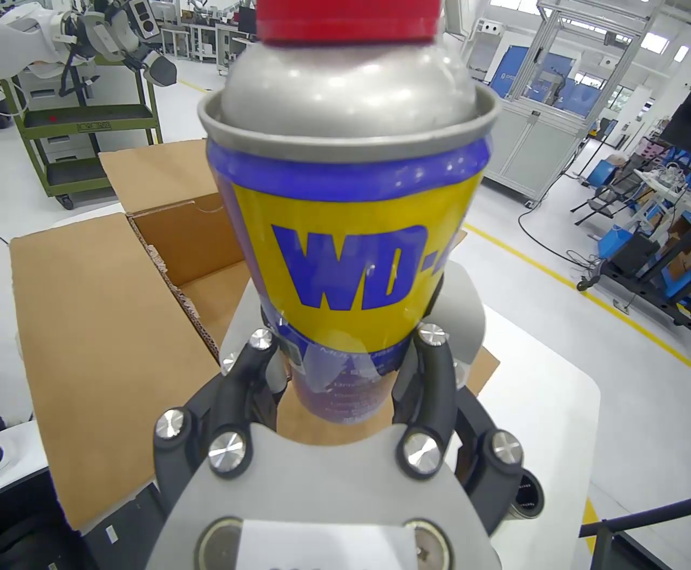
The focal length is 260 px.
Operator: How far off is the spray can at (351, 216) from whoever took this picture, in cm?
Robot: 5.0 cm
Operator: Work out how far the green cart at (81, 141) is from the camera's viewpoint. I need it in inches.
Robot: 61.8 in
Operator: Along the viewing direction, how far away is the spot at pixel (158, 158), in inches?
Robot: 15.0 in
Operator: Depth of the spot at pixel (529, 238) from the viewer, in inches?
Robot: 91.2 in
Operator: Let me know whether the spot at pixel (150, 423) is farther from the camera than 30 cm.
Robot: No
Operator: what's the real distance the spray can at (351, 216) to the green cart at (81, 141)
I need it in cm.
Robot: 243.4 cm
